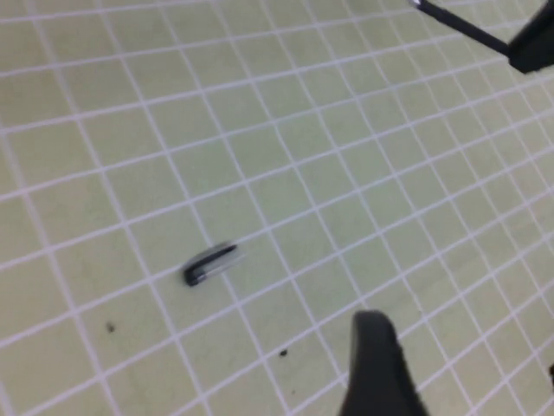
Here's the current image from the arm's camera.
the cap at pixel x=209, y=264 grasp width (cm) = 1.8
the cap at pixel x=209, y=264 distance to camera (cm) = 36.4
